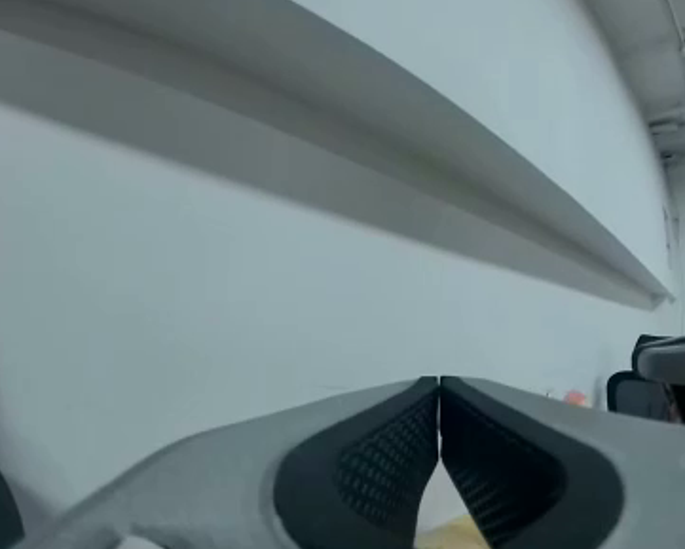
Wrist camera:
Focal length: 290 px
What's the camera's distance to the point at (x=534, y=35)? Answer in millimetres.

444 mm.

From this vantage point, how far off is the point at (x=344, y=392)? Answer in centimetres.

43.6 cm.

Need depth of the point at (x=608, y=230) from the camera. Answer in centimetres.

55.1 cm.

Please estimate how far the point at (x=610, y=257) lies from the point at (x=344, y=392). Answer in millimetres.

1072 mm.

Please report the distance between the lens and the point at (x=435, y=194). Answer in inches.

20.1 in.

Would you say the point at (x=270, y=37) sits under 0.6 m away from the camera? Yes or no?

Yes.

